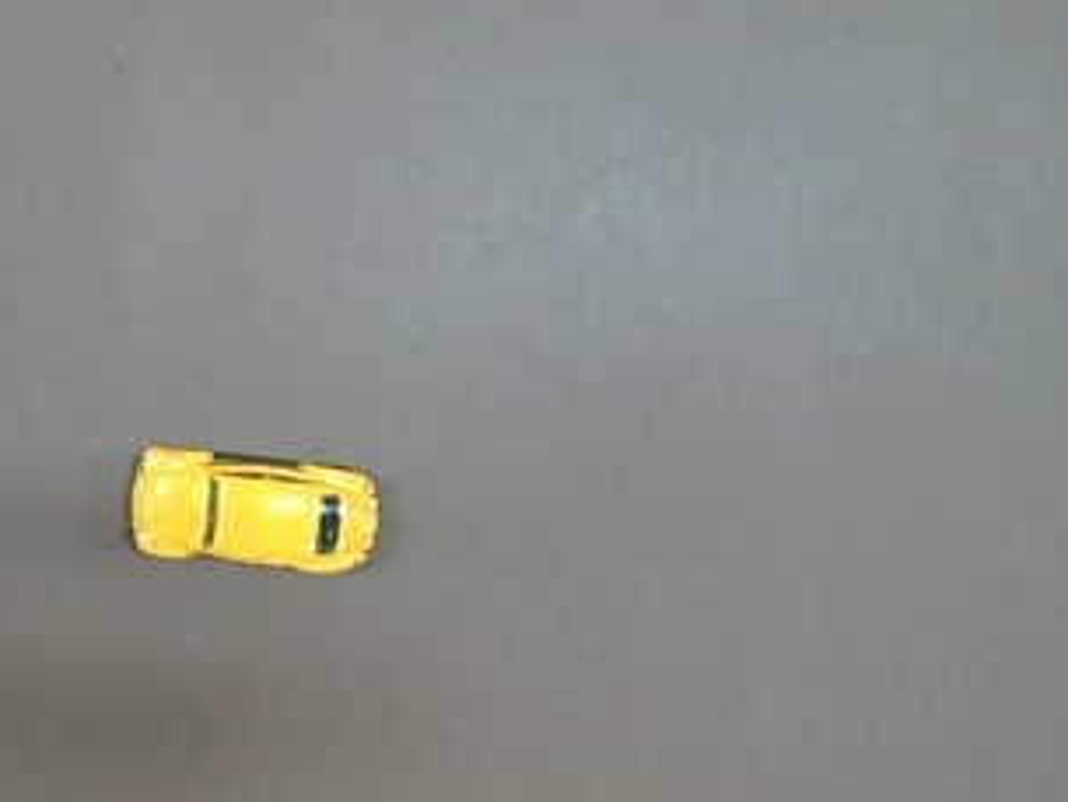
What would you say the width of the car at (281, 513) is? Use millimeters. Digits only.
46
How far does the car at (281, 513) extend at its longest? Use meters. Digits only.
0.104
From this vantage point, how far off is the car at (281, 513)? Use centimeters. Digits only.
55.9
